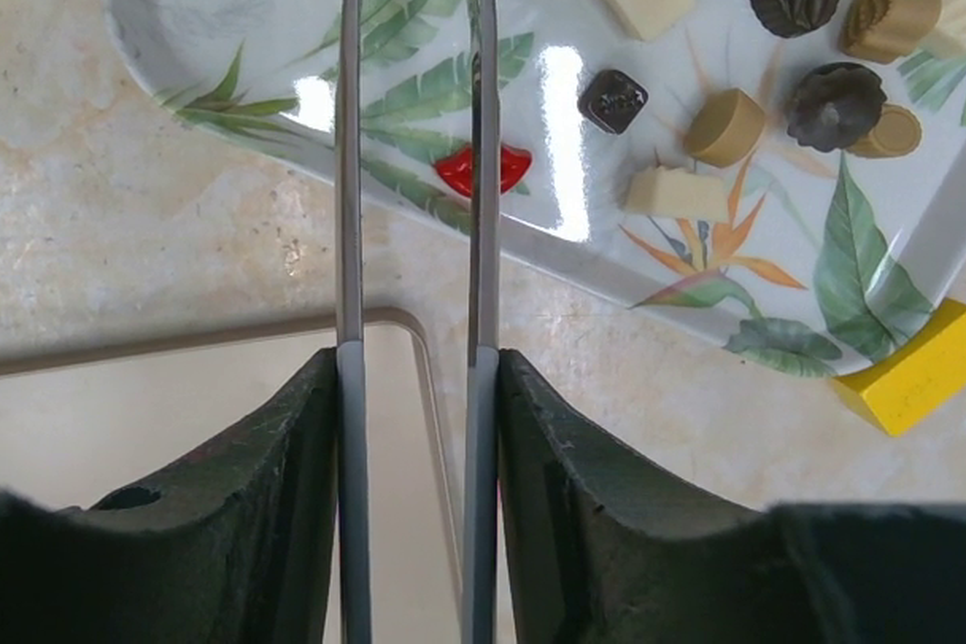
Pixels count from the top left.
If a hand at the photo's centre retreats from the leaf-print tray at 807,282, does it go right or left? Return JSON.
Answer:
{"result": "left"}
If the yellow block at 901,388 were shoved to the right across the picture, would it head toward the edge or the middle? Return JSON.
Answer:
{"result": "the edge"}
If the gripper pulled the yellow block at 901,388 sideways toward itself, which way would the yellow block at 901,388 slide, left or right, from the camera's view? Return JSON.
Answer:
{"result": "left"}
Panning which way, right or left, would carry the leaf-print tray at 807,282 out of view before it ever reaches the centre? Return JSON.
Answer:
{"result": "left"}
